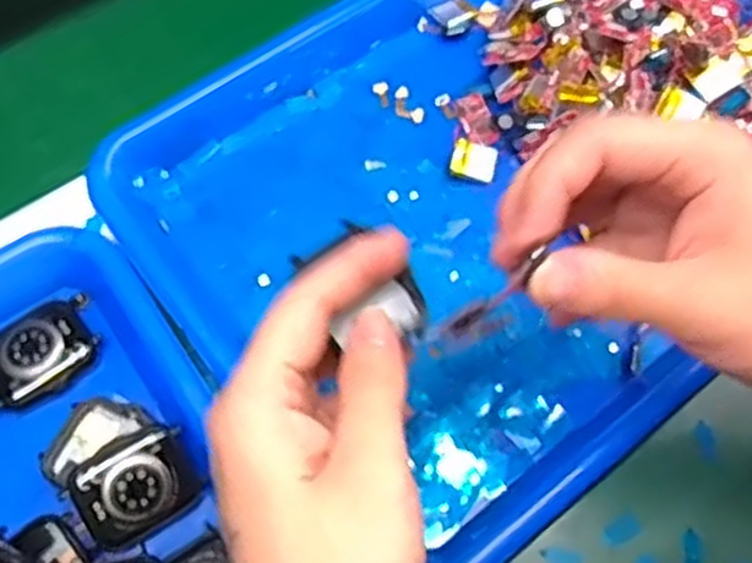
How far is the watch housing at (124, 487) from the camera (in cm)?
32.9
